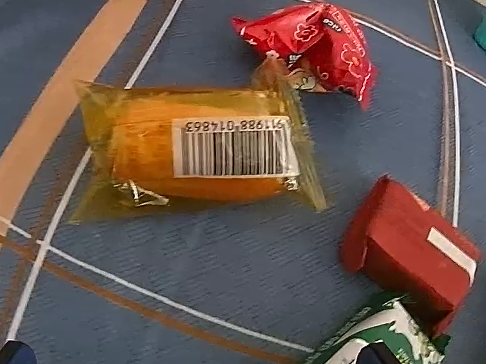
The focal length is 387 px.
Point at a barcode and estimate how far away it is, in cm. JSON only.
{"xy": [202, 147], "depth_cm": 14.2}
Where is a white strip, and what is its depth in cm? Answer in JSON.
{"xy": [452, 253], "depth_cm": 15.4}
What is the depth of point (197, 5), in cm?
22.1
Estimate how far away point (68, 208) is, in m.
0.17
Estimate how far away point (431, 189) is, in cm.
18.9
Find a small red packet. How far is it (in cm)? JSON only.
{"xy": [312, 47], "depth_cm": 17.3}
